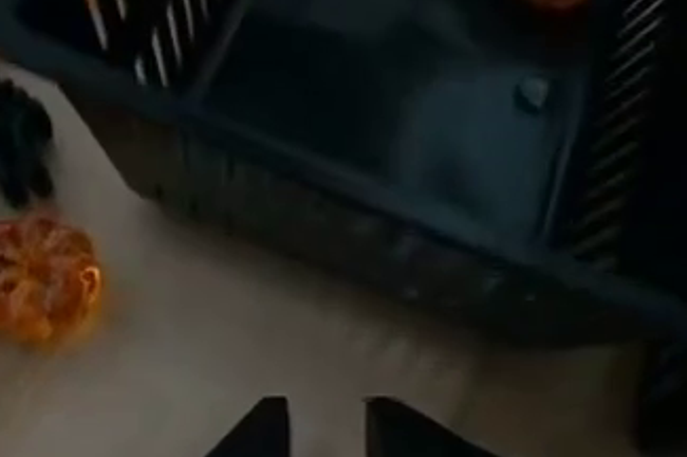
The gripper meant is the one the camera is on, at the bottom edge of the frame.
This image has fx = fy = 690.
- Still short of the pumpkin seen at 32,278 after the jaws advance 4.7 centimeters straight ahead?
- no
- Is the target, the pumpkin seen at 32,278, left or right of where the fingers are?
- left
